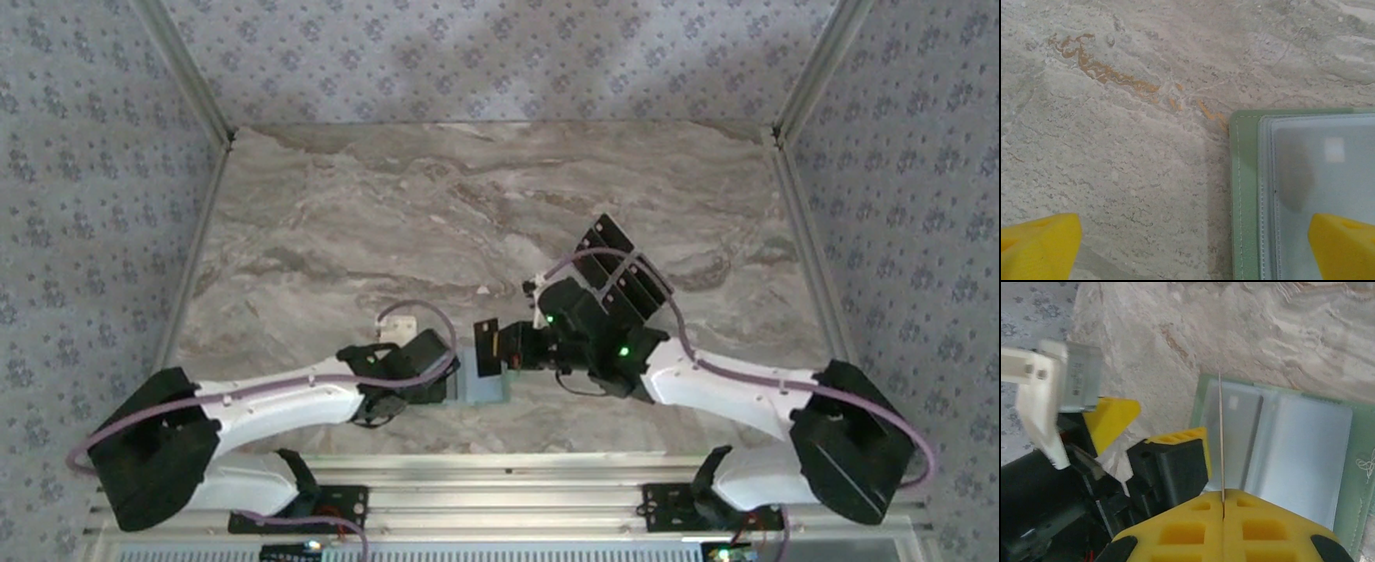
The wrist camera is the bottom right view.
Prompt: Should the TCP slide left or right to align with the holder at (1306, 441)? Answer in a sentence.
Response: To grasp the holder at (1306, 441), the jaws have to slide right.

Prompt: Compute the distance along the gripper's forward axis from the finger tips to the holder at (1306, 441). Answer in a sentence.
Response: Along the gripper's pointing direction, the holder at (1306, 441) lies ahead of the fingertips by 95 millimeters.

